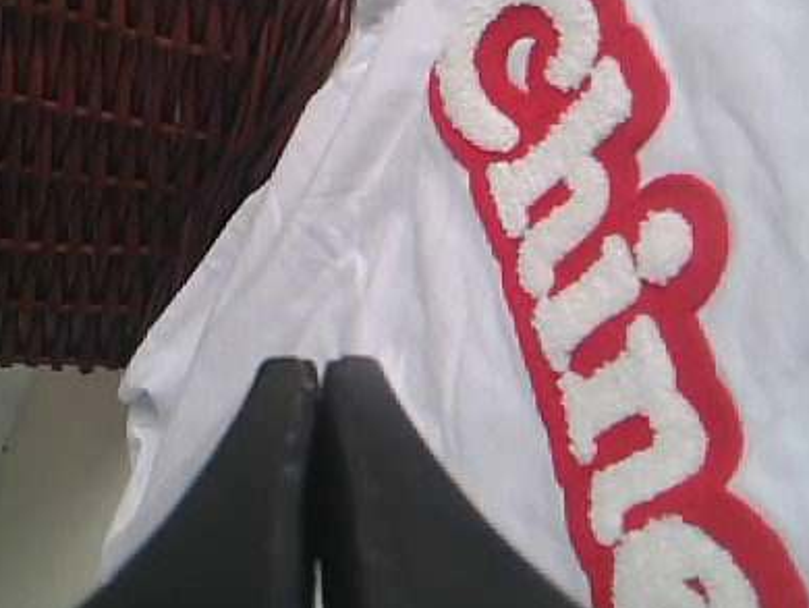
Determine if the end effector, advanced 30 centimeters along its pointing direction, would still be short of the white T-shirt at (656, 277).
no
Checking alignment with the white T-shirt: does the arm go left or right? Tell me briefly.
right
What is the current distance between the fingertips and the basket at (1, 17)? Roughly is fine. Answer in a sentence.
That's about 36 centimeters.
